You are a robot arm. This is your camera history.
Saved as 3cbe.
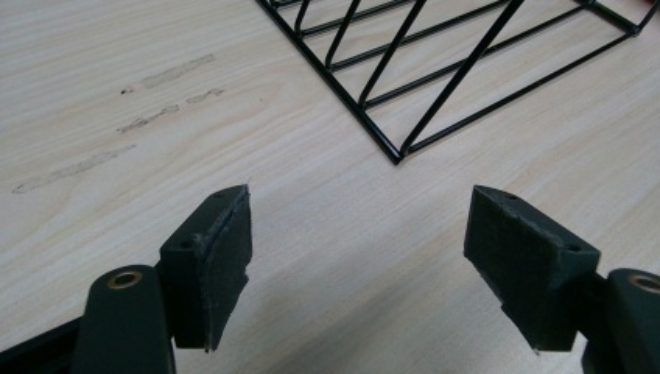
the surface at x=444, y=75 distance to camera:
188 millimeters
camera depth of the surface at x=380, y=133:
160 millimeters
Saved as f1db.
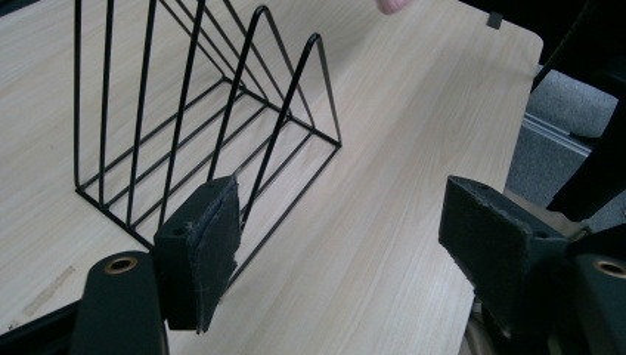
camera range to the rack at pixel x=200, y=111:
346 millimeters
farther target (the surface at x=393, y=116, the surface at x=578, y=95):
the surface at x=578, y=95
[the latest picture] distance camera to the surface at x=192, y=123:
336 millimeters
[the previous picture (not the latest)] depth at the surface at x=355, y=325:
121 millimeters
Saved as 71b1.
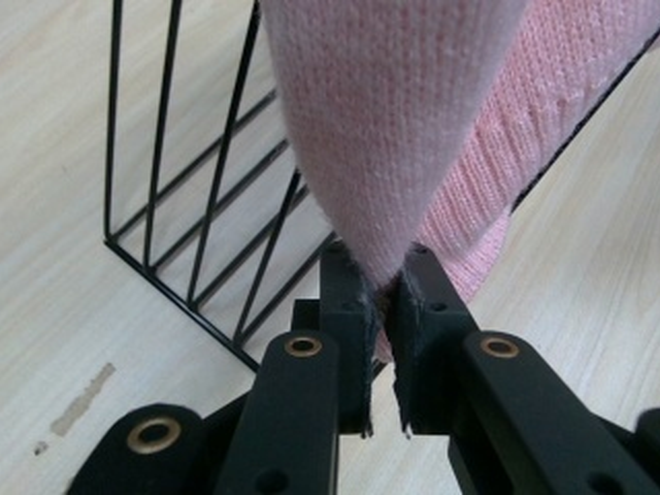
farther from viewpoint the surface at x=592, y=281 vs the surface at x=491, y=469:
the surface at x=592, y=281
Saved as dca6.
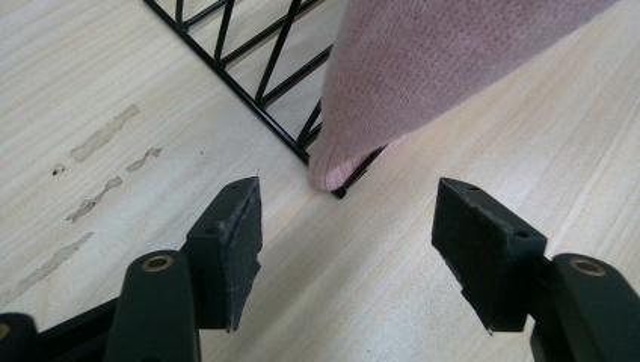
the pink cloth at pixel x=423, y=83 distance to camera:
87 millimeters
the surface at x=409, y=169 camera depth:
178 millimeters
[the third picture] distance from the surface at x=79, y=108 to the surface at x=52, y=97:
20 millimeters
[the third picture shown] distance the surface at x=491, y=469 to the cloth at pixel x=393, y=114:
57 millimeters
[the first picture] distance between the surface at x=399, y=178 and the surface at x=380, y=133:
24 millimeters
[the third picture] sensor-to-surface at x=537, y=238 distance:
273 millimeters
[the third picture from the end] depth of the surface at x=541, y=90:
1494 millimeters
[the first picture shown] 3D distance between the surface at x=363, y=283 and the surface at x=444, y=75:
126 millimeters
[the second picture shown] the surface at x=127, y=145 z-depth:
310 millimeters
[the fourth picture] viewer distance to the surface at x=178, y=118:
170 millimeters
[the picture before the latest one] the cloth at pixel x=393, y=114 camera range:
72 millimeters
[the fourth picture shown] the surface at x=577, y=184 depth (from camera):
185 millimeters
